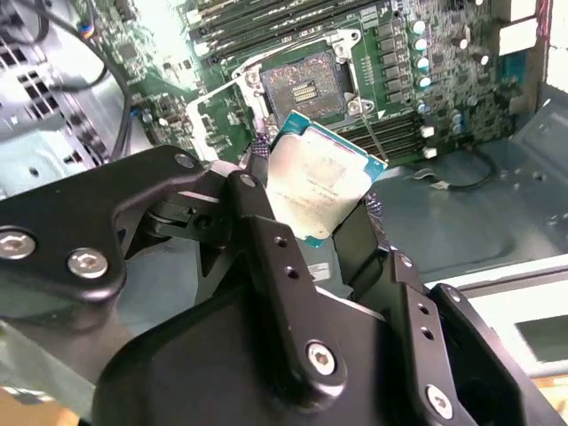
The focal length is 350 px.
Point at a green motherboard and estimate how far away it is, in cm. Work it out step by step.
Pixel: (405, 71)
Edges: (128, 82), (519, 82)
Size in the image = 519 - 128 = 391 px
Physical size ~ 31.0 cm
Depth = focal length * physical size / size in the image = 350 * 31.0 / 391 = 27.7 cm
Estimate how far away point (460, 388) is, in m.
0.093
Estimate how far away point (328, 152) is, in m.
0.136
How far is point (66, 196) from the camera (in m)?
0.071
